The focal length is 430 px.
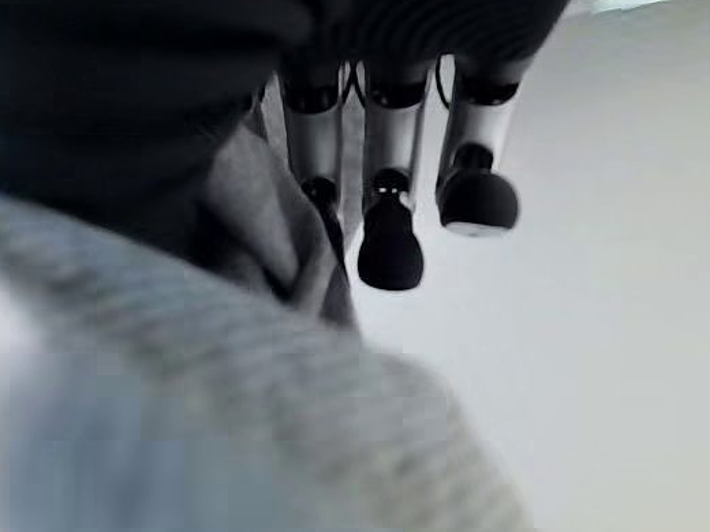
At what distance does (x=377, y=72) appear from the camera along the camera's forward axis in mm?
115

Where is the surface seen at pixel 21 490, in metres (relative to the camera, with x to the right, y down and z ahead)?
(-0.035, 0.023, 0.044)

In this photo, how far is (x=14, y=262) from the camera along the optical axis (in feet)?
0.199

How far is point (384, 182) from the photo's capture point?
13.7cm

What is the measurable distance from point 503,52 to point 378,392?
0.069m

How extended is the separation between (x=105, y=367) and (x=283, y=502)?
0.097 ft

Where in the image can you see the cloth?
[264, 229]

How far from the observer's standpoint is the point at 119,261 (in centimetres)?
6.7

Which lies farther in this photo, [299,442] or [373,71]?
[373,71]

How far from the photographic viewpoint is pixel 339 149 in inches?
5.46

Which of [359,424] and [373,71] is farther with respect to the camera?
[373,71]

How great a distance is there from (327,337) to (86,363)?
0.041 m

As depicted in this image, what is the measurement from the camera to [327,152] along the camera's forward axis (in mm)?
132

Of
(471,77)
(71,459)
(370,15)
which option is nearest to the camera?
(71,459)

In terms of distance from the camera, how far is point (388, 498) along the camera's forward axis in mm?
69

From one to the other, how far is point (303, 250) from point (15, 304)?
6.0 cm

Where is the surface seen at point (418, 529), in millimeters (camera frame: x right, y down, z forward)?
(10, 43, 71)

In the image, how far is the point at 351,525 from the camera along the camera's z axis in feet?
0.203
